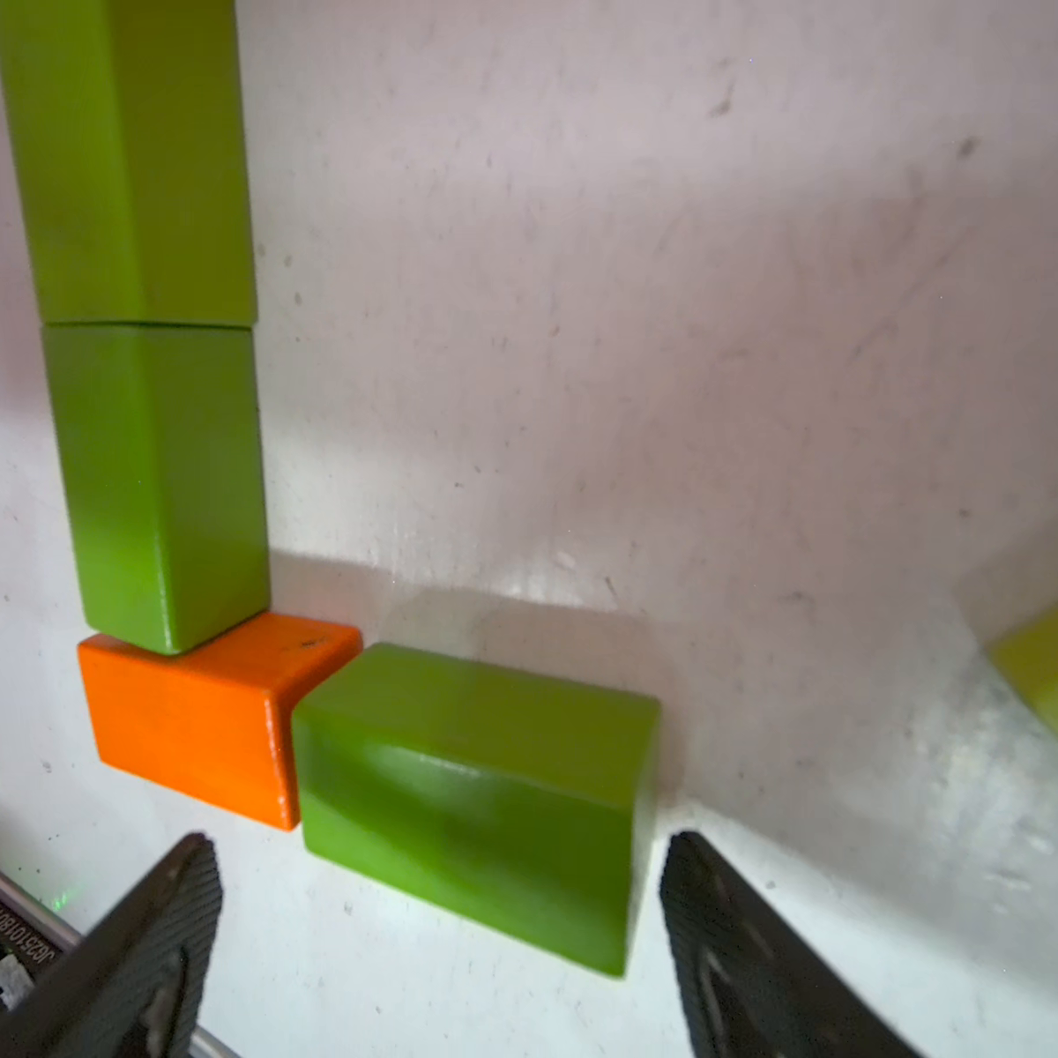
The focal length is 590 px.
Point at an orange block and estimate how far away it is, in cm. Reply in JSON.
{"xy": [190, 714], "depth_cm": 12.5}
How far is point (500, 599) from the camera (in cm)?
11.8
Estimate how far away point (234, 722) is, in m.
0.12
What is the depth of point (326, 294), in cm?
11.9
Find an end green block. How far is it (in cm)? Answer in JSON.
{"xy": [120, 75], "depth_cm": 9.8}
